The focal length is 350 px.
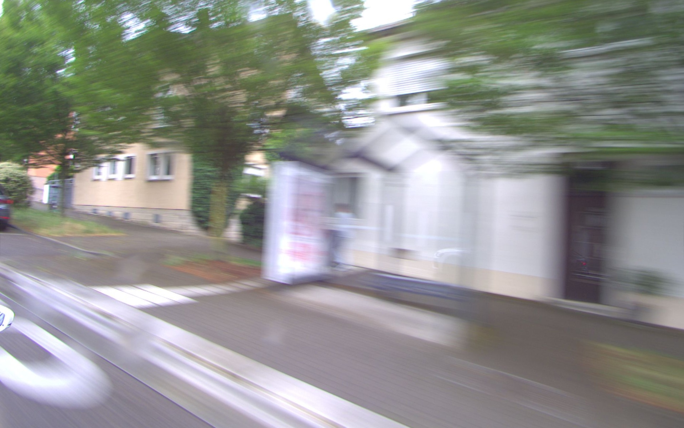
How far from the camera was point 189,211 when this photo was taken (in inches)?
550

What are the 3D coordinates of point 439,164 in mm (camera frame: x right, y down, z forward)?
(2414, -1432, 8842)

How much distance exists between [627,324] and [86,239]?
13.5 metres

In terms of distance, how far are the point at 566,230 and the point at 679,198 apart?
1.86 m

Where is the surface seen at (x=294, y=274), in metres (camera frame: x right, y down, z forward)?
(-0.88, 0.88, 6.30)

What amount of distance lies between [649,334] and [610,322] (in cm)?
57

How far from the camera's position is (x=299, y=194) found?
250 inches

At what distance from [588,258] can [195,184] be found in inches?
520

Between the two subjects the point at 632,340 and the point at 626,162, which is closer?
the point at 632,340

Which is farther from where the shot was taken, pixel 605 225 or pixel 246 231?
pixel 246 231

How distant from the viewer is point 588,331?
231 inches

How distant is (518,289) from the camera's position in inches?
307

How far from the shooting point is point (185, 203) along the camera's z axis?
552 inches

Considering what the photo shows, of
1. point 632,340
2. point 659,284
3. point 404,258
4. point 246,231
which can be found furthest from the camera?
point 246,231

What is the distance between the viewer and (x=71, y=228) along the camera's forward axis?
11564 millimetres

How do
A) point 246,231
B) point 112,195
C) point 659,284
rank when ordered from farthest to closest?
point 112,195, point 246,231, point 659,284

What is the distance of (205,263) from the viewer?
25.2 ft

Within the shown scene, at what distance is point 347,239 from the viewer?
907cm

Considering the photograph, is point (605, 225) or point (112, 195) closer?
point (605, 225)

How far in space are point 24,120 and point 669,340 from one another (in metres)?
15.9

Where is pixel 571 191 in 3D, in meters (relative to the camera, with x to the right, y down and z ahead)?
(4.77, -0.65, 7.36)

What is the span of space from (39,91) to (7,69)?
278 centimetres

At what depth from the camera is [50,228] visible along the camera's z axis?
10.9 meters
